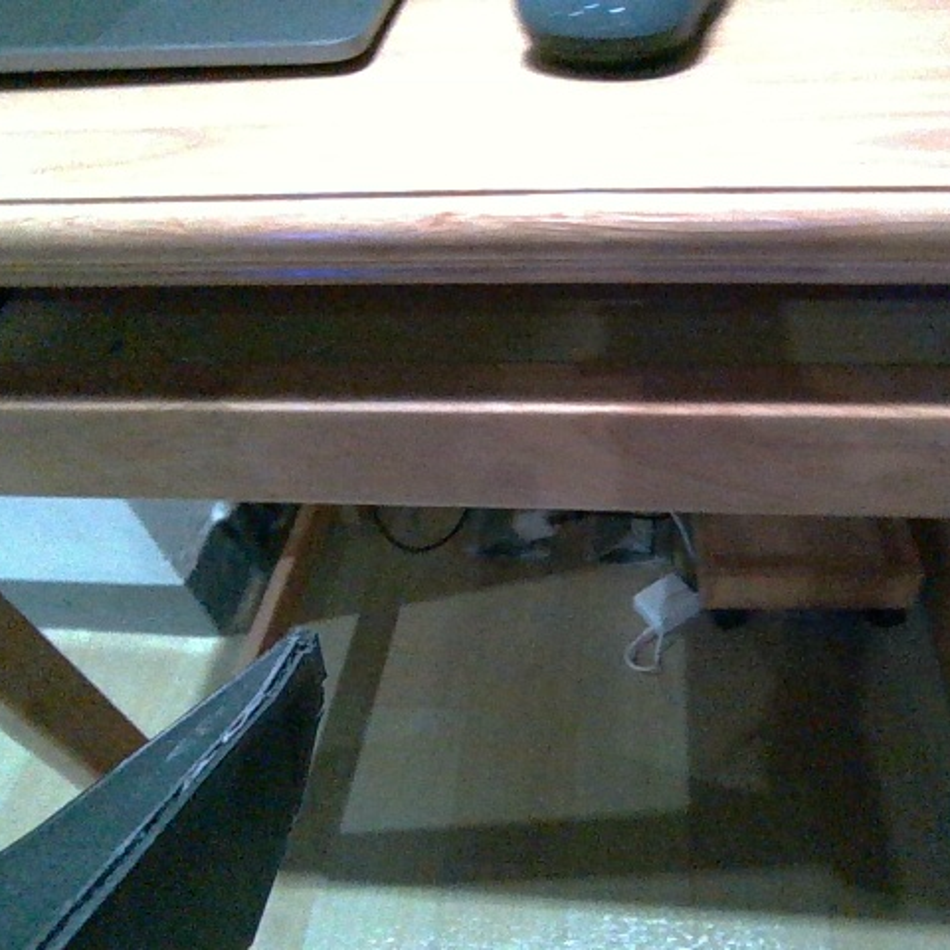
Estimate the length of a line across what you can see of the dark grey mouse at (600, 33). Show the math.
True span ≈ 5.1 cm
Endpoints: (527, 33), (697, 33)
Span in the image = 697 − 527 = 170 px
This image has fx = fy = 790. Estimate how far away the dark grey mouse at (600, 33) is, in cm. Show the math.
Depth = focal length × true span ÷ span in the image = 790 × 5.1 ÷ 170 = 23.7 cm
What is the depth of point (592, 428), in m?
0.222
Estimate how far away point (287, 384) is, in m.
0.235
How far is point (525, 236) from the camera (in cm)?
18.1
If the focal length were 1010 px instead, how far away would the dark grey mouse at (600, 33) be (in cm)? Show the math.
Depth = focal length × true span ÷ span in the image = 1010 × 5.1 ÷ 170 = 30.3 cm
